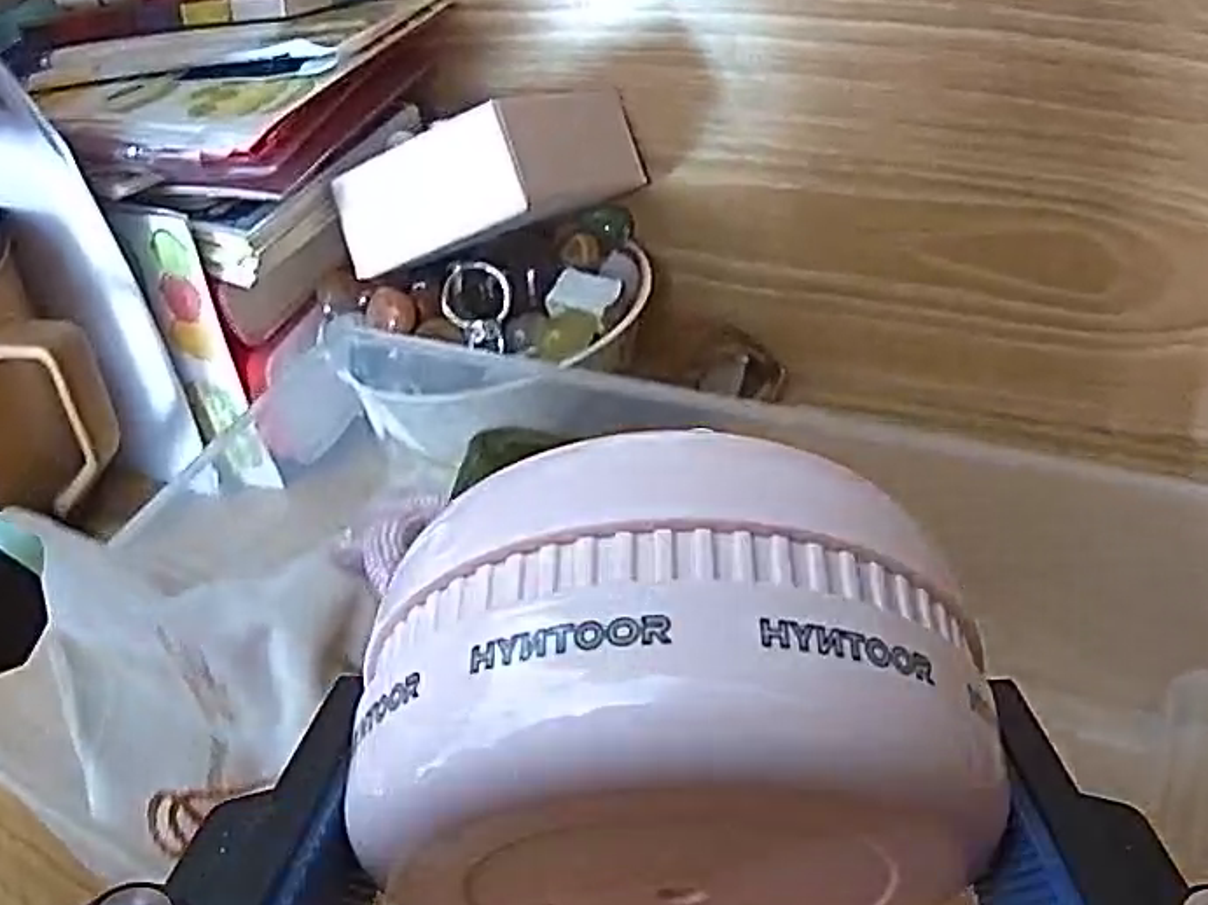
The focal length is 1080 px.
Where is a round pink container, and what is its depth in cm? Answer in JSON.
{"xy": [680, 713], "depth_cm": 8.0}
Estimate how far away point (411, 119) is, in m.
0.354
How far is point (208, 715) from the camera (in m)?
0.204
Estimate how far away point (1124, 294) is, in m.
0.315
